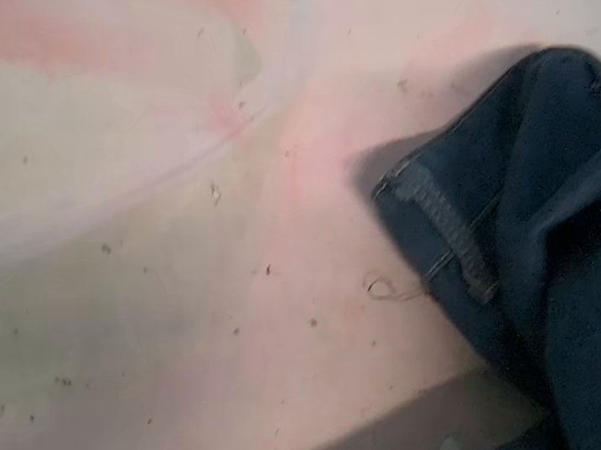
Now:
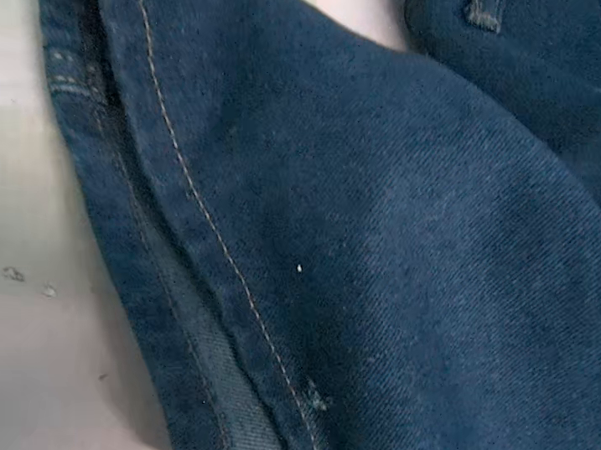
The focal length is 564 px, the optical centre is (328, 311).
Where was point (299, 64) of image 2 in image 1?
moved
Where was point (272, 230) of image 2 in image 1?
moved
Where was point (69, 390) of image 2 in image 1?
out of view
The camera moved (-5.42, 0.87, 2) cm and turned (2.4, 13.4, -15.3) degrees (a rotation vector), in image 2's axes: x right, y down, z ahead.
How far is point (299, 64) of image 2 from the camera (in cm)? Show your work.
In image 1: it moved, so can't triangulate
Estimated depth ≈ 16.2 cm
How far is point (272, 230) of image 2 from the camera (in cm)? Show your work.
In image 1: it moved, so can't triangulate
Estimated depth ≈ 15.6 cm
